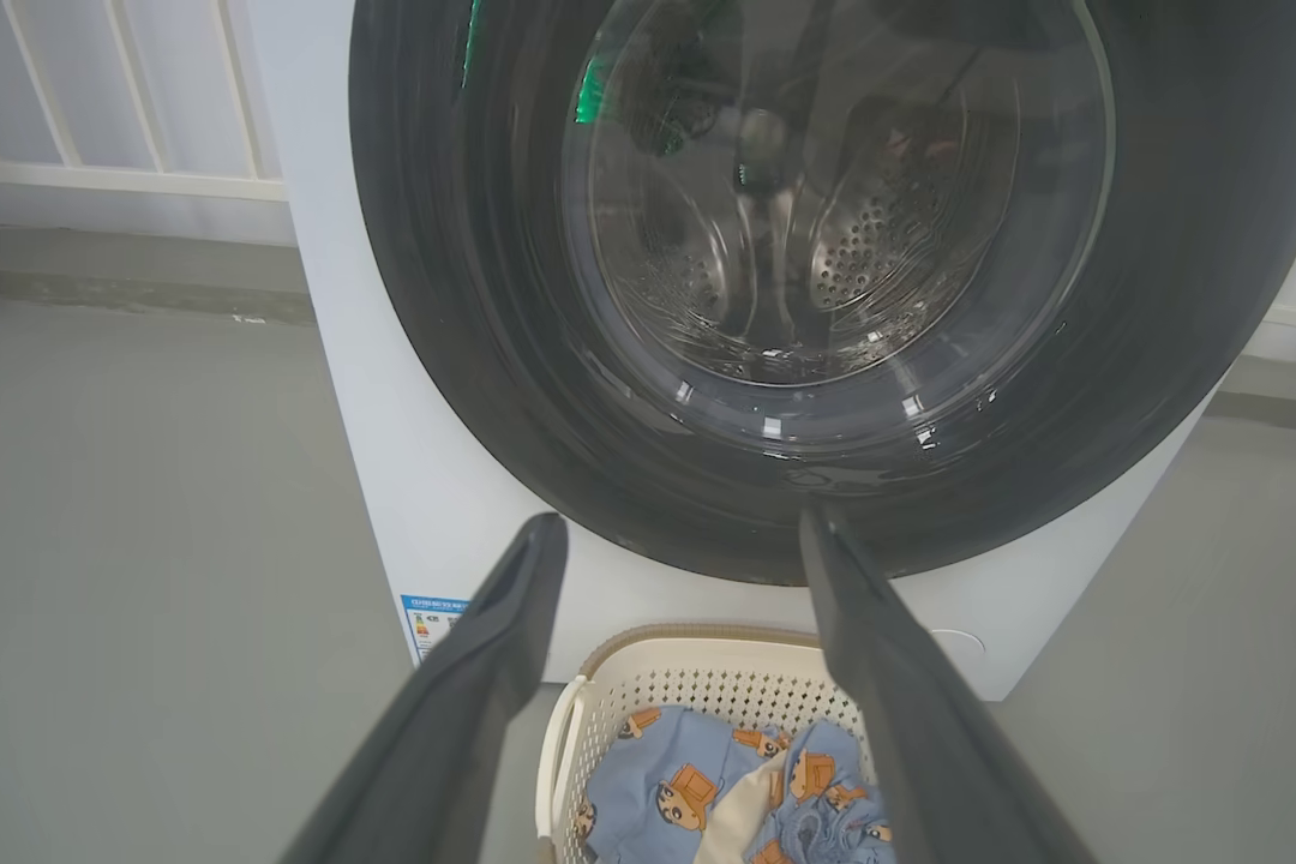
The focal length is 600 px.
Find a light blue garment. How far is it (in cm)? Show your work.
Pixel: (678, 760)
Opposite edges: (615, 742), (708, 811)
Size in pixels = sqrt((708 - 615)^2 + (811 - 742)^2) = 116 px
Physical size ≈ 8.9 cm
Depth = focal length * physical size / size in pixels = 600 * 8.9 / 116 = 46.0 cm
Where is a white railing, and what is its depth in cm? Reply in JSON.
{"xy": [107, 178], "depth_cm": 99.9}
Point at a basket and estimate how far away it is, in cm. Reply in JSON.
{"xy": [747, 673], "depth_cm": 50.7}
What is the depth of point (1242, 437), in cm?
115.0
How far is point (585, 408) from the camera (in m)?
0.38
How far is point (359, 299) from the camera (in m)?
0.35
